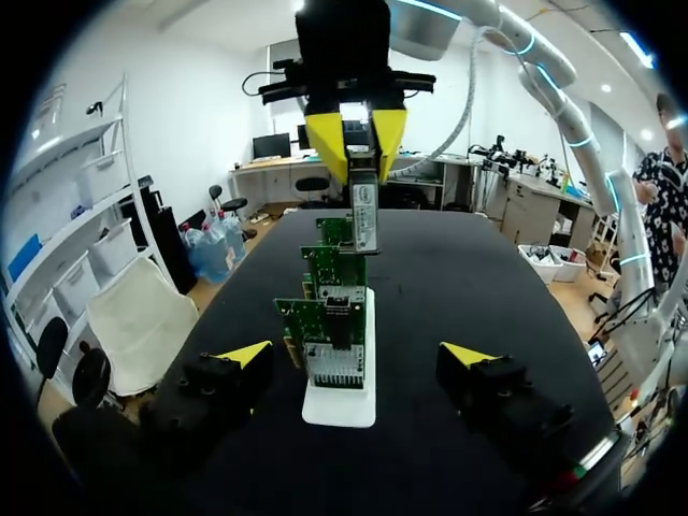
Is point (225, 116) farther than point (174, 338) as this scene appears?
Yes

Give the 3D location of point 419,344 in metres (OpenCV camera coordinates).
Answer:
(0.090, 0.113, 0.289)

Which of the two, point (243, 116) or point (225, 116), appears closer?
point (225, 116)

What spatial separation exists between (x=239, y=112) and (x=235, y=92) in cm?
30.2

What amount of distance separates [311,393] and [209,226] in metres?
1.84

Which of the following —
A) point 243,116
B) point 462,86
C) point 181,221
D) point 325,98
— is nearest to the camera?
point 325,98

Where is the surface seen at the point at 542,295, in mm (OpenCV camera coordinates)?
(387, 66, 344)

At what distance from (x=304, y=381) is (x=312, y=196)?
293.9 centimetres

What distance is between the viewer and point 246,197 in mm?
2791

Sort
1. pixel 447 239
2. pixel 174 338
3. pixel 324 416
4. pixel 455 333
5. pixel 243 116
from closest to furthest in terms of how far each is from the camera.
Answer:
pixel 324 416
pixel 455 333
pixel 447 239
pixel 174 338
pixel 243 116

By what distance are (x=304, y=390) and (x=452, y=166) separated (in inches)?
114.07

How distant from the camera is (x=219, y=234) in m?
1.59

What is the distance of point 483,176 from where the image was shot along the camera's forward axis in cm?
217.3

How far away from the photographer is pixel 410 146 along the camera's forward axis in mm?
2560

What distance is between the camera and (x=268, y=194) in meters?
3.22

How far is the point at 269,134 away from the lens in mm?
2776

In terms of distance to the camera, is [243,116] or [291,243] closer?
[291,243]

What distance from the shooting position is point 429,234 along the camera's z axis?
56.5cm

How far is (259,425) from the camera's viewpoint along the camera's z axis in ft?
0.62

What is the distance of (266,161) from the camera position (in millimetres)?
2595

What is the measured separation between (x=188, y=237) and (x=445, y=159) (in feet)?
8.72

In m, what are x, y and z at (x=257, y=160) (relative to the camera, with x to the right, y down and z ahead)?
(-1.384, -1.457, 2.781)

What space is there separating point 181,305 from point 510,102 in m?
3.80
